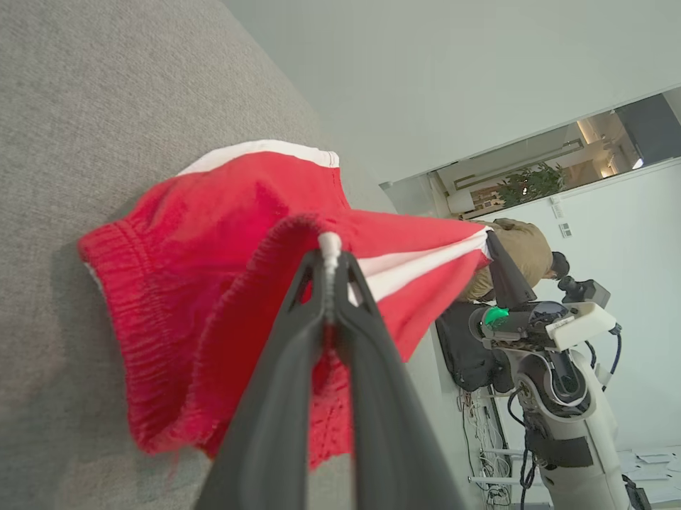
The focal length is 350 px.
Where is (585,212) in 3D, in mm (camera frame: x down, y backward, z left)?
(-351, -2916, -1992)

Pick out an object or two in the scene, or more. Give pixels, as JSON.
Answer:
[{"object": "shorts", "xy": [201, 297]}]

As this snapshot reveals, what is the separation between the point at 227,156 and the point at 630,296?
3.41 metres

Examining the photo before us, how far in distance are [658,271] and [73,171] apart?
356.5 cm

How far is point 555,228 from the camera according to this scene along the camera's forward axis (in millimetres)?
2981

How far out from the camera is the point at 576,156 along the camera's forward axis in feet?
11.04

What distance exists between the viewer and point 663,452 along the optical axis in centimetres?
257.0

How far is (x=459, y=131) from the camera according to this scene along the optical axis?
40.29 inches

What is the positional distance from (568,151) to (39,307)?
4119mm

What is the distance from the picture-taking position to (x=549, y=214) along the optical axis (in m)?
3.02

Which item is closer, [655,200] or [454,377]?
[454,377]

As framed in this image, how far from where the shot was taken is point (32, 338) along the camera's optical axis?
4.04 inches

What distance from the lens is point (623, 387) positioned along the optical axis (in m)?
2.67

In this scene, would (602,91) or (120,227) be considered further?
(602,91)

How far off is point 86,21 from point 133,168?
72mm

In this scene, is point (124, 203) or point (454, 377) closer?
point (124, 203)

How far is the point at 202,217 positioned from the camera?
0.15 metres

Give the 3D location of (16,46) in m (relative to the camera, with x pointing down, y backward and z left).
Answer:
(-0.078, -0.111, 0.120)
